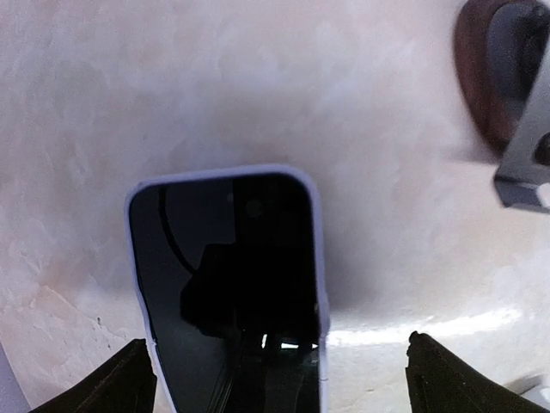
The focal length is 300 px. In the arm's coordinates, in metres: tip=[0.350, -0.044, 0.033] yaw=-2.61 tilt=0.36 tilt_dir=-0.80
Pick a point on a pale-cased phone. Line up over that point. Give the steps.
Pale-cased phone: pixel (228, 285)
Spot straight below the gripper: (284, 324)
Gap right in the image ≈ -0.022 m
Gap up in the image ≈ 0.018 m
Image right, in the arm's axes = (cos(yaw), sin(yaw)) = (cos(-2.61), sin(-2.61)) = (-0.862, -0.507)
Image up, in the arm's axes = (-sin(yaw), cos(yaw)) = (0.507, -0.862)
Move = gap right × image right + gap up × image up = -0.022 × (-0.862, -0.507) + 0.018 × (0.507, -0.862) = (0.028, -0.004) m
New position = tip + move = (0.350, -0.044) + (0.028, -0.004) = (0.378, -0.048) m
Length of the move = √(0.028² + (-0.004)²) = 0.028 m
Lined up before moving (within 0.02 m)? 0.028 ≥ 0.02, so no
